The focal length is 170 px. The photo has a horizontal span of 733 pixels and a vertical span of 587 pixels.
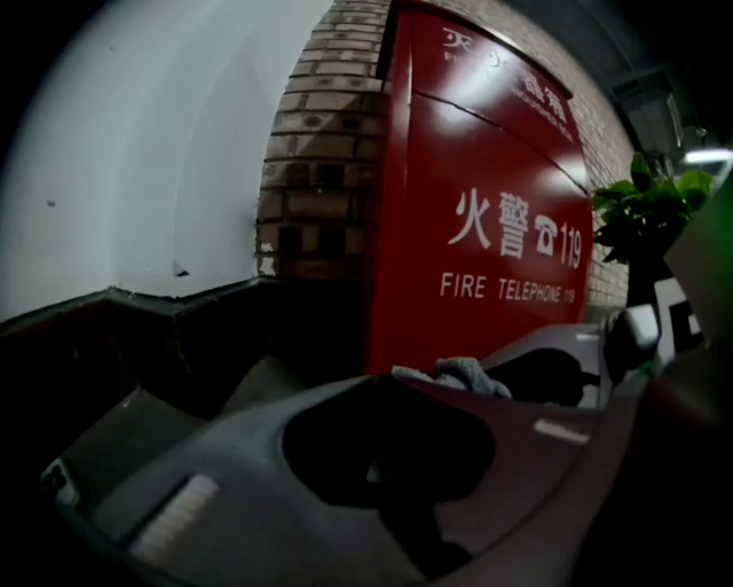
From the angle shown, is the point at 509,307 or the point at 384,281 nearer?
the point at 384,281

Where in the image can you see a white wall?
(136,172)

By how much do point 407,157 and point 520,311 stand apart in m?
0.176

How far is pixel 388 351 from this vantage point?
131 mm

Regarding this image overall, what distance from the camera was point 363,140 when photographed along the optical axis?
265 mm

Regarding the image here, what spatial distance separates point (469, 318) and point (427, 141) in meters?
0.147

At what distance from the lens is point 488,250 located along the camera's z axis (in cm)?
12.7

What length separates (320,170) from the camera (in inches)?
10.61

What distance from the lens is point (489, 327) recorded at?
0.141 m

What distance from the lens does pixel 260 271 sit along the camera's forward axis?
0.969 ft

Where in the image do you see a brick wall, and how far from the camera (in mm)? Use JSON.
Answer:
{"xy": [321, 172], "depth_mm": 271}

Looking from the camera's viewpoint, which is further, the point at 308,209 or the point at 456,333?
the point at 308,209

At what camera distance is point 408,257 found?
0.120 meters

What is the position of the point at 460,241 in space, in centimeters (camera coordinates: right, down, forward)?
(6.8, -3.8, 12.3)

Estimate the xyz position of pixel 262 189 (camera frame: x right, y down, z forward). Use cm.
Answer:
(-20.5, -19.0, 26.4)

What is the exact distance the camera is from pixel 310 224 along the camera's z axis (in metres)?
0.289

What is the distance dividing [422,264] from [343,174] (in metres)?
0.261

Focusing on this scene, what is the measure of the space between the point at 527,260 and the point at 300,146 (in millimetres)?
395

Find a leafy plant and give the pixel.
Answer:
[647, 212]

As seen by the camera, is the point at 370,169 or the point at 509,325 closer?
the point at 509,325
